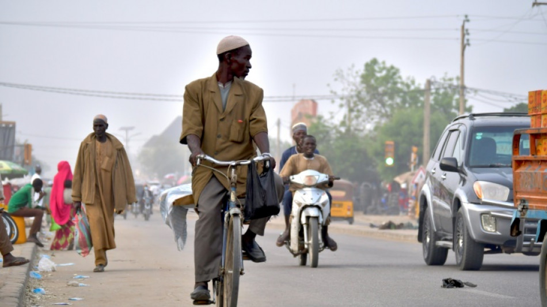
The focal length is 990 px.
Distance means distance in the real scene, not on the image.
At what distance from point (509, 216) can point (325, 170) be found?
298 centimetres

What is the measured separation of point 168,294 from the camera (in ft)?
31.5

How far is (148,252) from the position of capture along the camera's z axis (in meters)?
17.5

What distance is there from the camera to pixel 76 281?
10852mm

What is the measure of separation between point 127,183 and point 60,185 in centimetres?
479

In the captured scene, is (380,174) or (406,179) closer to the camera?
(406,179)

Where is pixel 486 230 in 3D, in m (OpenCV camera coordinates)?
(2.50, 0.90, 11.59)

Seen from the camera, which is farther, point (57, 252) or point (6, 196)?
point (6, 196)

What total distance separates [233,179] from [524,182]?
2.64m

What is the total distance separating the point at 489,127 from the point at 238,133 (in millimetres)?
6468

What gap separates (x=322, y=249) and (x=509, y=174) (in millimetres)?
2671

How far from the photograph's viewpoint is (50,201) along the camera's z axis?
59.7 ft

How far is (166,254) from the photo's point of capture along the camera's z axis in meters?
16.7

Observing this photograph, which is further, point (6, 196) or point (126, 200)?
point (6, 196)

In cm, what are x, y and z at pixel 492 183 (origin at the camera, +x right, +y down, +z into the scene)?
(261, 36, 1181)

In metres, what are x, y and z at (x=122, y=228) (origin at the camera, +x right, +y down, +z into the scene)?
(-5.05, 2.51, 33.09)

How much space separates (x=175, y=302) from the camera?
8883 millimetres

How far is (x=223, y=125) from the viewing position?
7.11 metres

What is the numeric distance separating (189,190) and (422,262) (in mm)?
7506

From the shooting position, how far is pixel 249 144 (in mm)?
7176

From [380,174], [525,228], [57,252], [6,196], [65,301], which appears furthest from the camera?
[380,174]

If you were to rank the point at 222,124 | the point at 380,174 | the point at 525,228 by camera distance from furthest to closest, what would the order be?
the point at 380,174, the point at 525,228, the point at 222,124

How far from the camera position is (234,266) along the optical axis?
6406 mm
